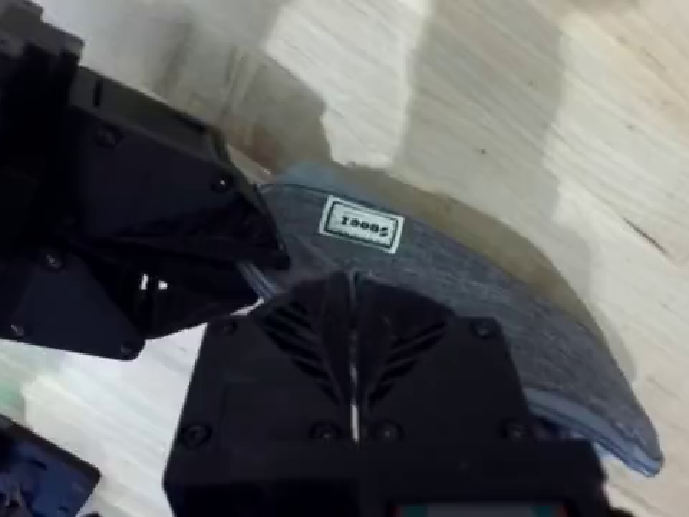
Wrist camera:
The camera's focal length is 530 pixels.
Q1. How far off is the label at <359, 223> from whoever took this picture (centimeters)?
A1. 23.9 cm

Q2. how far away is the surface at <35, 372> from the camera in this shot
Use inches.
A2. 14.7 in

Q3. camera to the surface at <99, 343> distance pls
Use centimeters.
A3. 18.7 cm

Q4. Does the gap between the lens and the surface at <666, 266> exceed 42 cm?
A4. no

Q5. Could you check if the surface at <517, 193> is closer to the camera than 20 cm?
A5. no

